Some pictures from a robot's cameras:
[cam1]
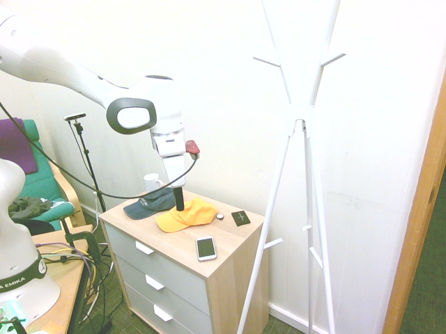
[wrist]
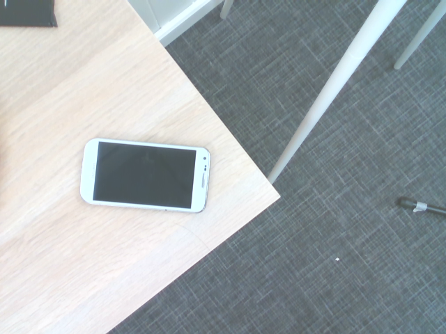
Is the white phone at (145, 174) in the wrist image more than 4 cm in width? Yes
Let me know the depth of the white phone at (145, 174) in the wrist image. 43.6 cm
